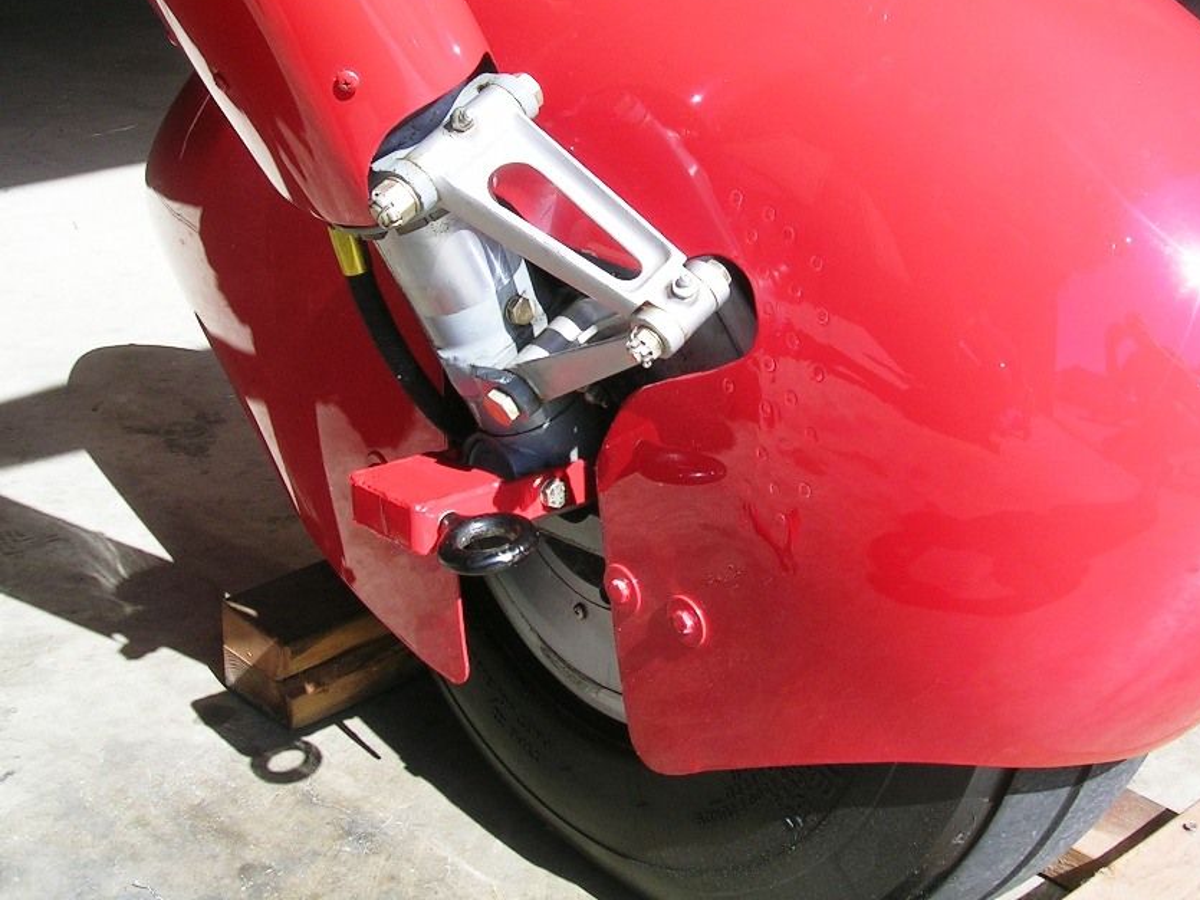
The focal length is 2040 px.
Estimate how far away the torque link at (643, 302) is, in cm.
108.0
